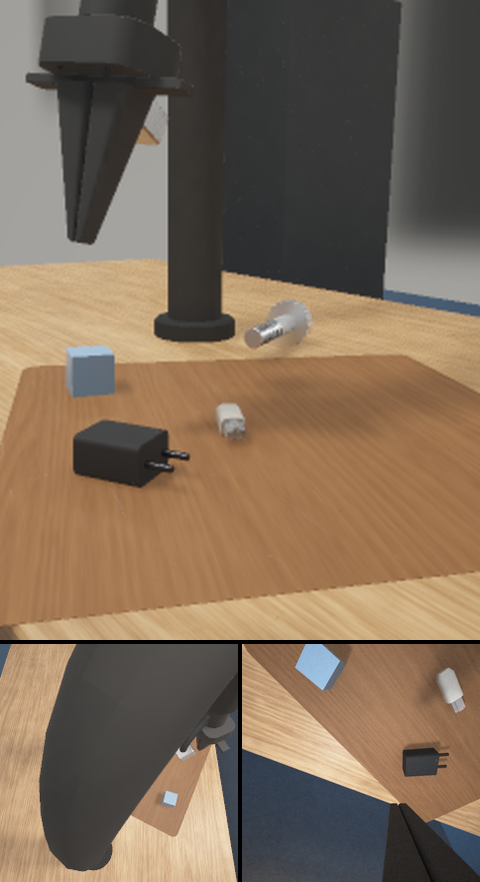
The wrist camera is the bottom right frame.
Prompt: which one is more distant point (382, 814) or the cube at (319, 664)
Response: Point (382, 814)

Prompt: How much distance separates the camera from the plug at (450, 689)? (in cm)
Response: 15.4 centimetres

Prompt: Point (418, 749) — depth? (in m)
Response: 0.200 metres

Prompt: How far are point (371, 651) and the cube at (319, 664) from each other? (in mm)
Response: 60 millimetres

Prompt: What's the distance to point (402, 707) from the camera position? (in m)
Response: 0.180 metres

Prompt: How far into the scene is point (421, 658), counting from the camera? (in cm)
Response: 15.4 centimetres

